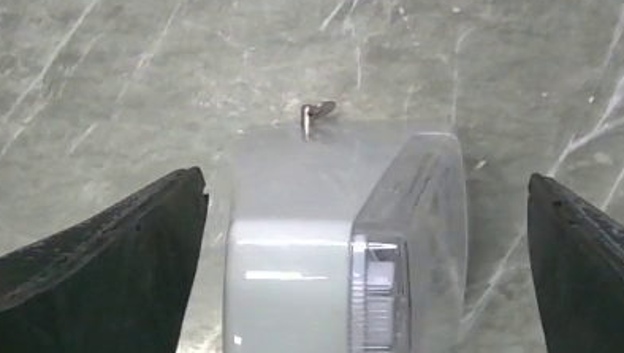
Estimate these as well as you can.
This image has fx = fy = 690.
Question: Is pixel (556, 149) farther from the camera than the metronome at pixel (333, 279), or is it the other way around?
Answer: Pixel (556, 149), it's more distant.

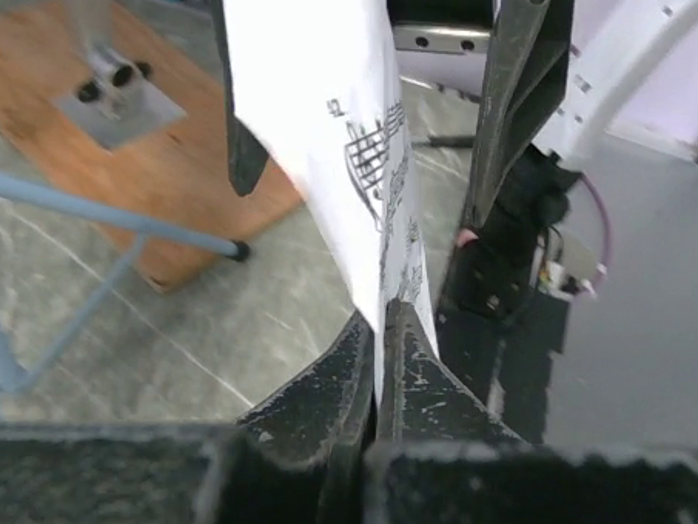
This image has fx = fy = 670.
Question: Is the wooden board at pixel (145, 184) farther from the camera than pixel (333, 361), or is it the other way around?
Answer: The wooden board at pixel (145, 184), it's more distant.

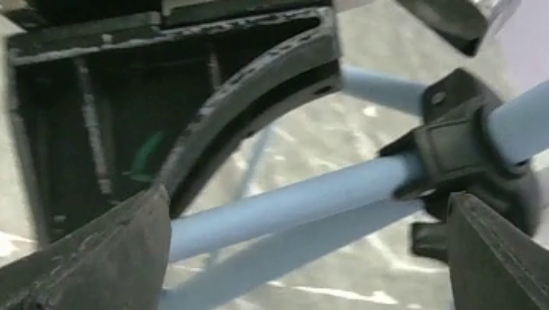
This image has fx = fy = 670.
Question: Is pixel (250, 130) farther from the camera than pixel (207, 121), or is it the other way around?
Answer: Pixel (250, 130), it's more distant.

